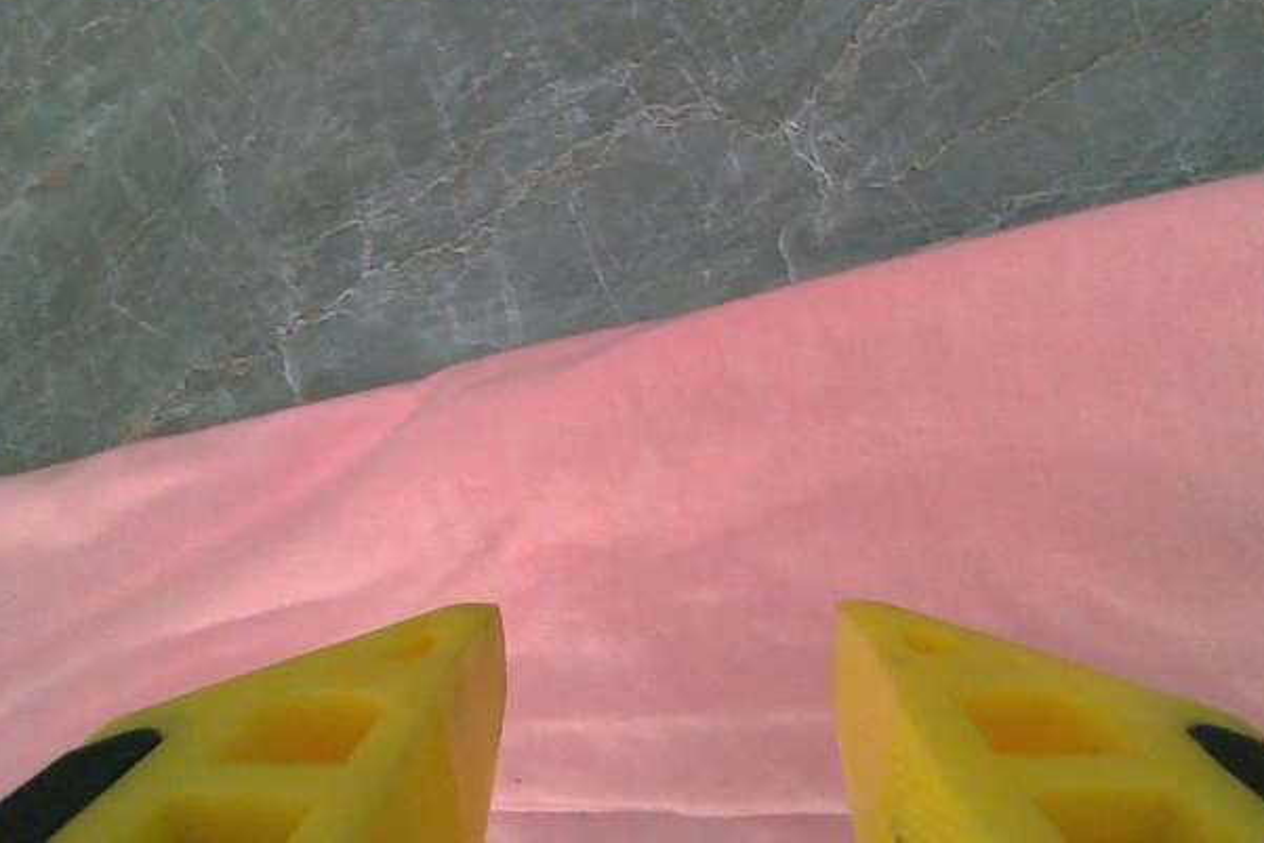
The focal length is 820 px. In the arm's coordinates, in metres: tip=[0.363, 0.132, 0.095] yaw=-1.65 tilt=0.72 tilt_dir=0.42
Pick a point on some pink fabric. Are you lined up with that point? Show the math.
Pink fabric: at (1046, 434)
Spot straight below the gripper: (806, 572)
Offset right in the image ~ 0.043 m
Offset up in the image ~ 0.024 m
Image right, in the arm's axes = (cos(yaw), sin(yaw)) = (cos(-1.65), sin(-1.65)) = (-0.079, -0.997)
Image up, in the arm's axes = (-sin(yaw), cos(yaw)) = (0.997, -0.079)
Move = offset right * image right + offset up * image up = 0.043 * (-0.079, -0.997) + 0.024 * (0.997, -0.079) = (0.021, -0.045) m
Goal = tip + move = (0.363, 0.132) + (0.021, -0.045) = (0.384, 0.087) m
Distance to move = sqrt(0.021**2 + (-0.045)**2) = 0.050 m
Lined up (within 0.02 m)? 0.050 >= 0.02, so no
